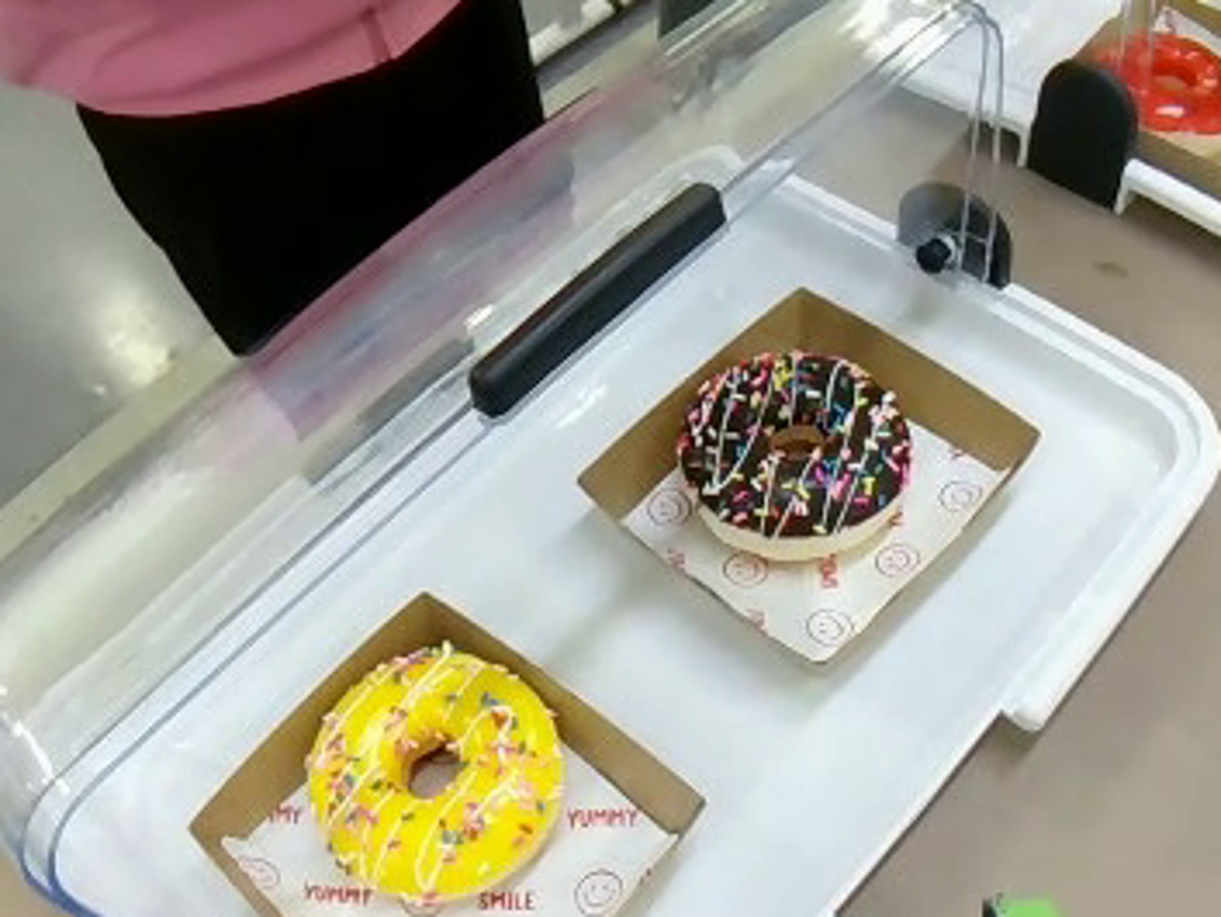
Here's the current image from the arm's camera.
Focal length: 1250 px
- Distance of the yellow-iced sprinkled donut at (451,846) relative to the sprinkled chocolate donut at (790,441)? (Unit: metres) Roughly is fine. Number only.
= 0.20
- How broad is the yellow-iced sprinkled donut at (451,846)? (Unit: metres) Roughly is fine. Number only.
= 0.09
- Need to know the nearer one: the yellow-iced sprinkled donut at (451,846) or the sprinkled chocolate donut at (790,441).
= yellow-iced sprinkled donut
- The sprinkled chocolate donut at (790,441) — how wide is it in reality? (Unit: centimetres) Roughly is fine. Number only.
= 9
